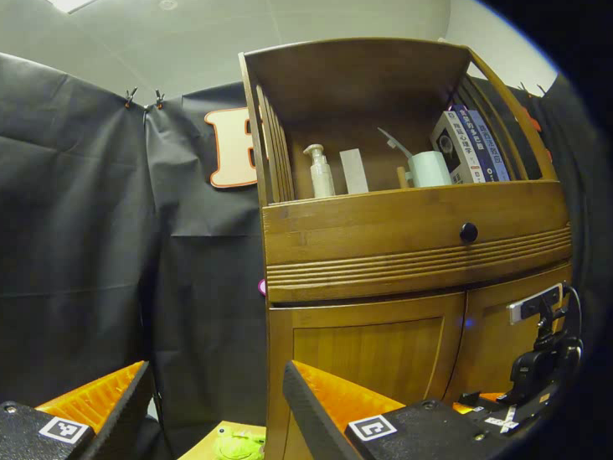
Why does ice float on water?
Ice is less dense than liquid water, so it floats.

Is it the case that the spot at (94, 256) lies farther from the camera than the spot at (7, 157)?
Yes

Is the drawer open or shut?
It's shut.

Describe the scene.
A wooden cabinet with an open shelf, a drawer and doors stands in front of black hanging sheets. The shelf holds a pump bottle, a pale upright block, a light-coloured mug and some books. Gripper jaws with orange pads and black-and-white markers show at the bottom.

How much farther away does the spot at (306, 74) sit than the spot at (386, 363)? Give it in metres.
0.227

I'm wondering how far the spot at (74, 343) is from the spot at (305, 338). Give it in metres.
0.429

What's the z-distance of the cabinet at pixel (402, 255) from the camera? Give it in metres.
0.337

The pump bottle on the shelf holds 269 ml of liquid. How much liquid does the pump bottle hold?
269 ml

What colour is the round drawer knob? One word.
Black

